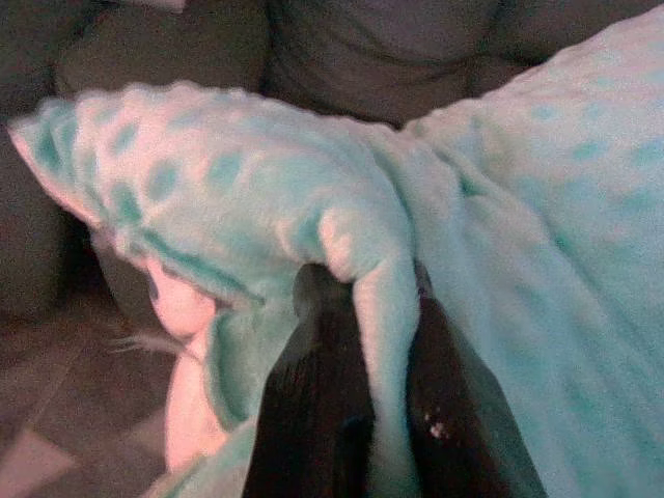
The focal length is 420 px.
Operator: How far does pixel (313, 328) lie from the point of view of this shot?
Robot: 6.8 centimeters.
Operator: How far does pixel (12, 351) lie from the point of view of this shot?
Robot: 82.8 centimeters.
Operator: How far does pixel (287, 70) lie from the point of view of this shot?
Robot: 91.9 centimeters.
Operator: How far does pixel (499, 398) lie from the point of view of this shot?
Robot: 6.6 centimeters.
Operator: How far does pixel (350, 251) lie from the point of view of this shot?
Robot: 7.5 centimeters.
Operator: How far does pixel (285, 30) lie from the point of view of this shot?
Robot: 89.6 centimeters.
